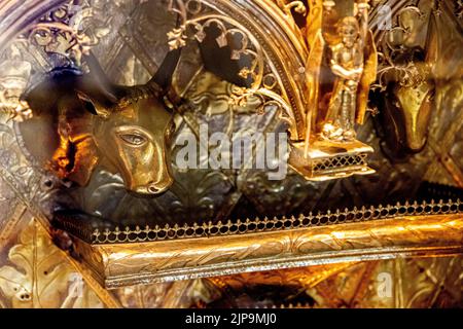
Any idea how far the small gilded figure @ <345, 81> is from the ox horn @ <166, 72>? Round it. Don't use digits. Five inches
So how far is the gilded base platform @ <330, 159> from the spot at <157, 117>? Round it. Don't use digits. Five inches
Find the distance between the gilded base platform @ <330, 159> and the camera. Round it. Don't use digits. Twenty-four inches
